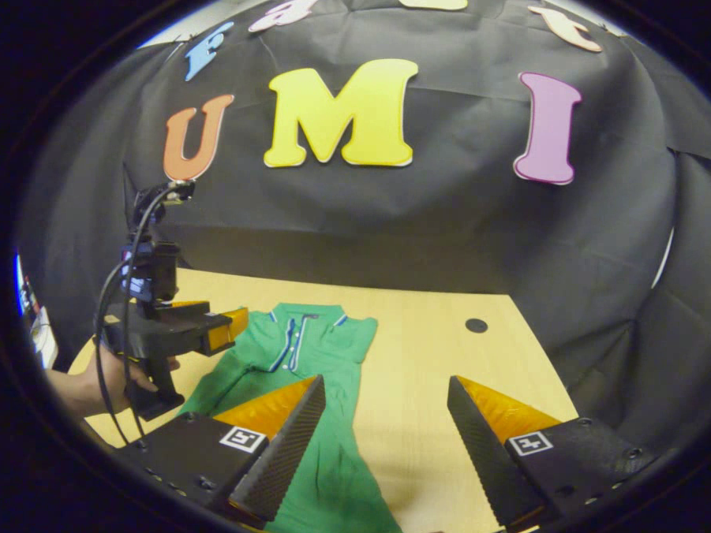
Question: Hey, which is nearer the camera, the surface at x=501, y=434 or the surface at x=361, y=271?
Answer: The surface at x=501, y=434

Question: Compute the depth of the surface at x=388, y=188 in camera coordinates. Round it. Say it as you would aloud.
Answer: Twenty inches

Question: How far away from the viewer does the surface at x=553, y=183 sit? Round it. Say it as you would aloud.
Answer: Fifteen inches

